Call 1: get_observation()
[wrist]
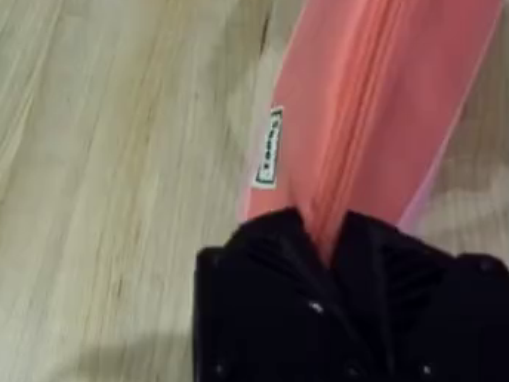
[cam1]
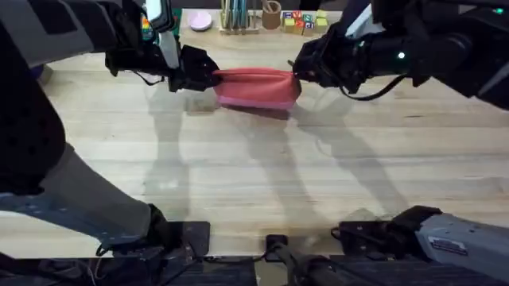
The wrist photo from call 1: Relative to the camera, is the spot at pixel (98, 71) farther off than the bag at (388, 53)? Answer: yes
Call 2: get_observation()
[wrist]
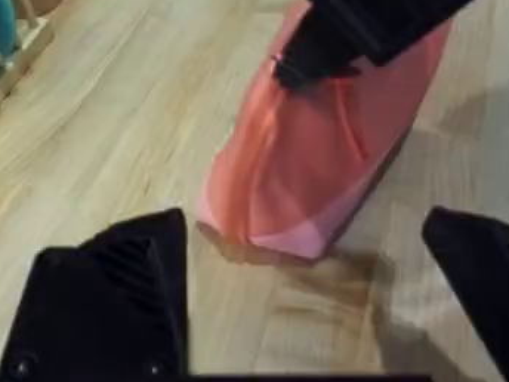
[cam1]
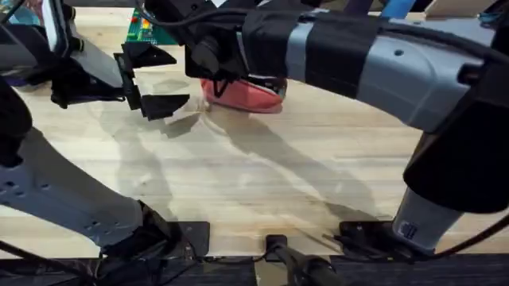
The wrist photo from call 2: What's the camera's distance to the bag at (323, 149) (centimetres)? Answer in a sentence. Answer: I'd estimate 26.8 cm.
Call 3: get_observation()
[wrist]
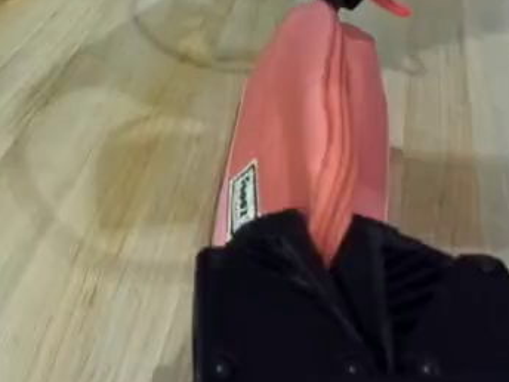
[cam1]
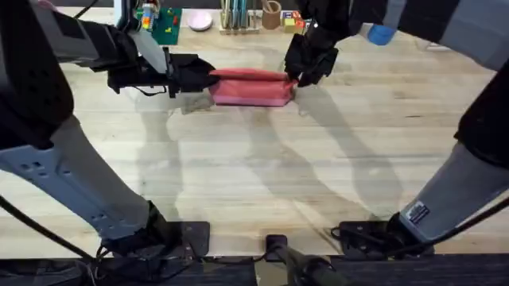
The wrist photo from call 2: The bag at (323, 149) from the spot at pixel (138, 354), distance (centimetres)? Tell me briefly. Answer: About 16.8 cm apart.
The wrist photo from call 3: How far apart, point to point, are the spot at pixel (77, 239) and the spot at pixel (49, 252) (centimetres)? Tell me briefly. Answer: Around 1.6 cm.
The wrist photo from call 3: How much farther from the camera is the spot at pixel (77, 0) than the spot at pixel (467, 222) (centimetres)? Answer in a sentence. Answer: The gap is 7.3 cm.
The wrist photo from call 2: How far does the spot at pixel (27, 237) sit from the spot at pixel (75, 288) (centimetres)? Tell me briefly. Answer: Roughly 21.0 cm in a straight line.
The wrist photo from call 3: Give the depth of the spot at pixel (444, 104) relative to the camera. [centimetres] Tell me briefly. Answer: About 39.3 cm from the camera.
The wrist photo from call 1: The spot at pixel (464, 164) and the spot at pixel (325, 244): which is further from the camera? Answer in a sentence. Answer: I'd go with the spot at pixel (464, 164).
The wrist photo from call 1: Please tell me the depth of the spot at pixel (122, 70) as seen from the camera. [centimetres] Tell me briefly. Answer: Somewhere near 32.7 cm.
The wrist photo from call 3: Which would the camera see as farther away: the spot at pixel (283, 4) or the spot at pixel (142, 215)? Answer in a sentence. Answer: That's the spot at pixel (283, 4).
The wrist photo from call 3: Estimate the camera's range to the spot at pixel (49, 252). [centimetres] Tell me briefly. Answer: Depth: 26.3 cm.
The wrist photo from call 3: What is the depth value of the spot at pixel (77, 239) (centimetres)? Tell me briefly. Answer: Approximately 27.1 cm.
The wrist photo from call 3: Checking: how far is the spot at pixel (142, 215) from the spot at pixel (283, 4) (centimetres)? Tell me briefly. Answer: Around 24.0 cm.
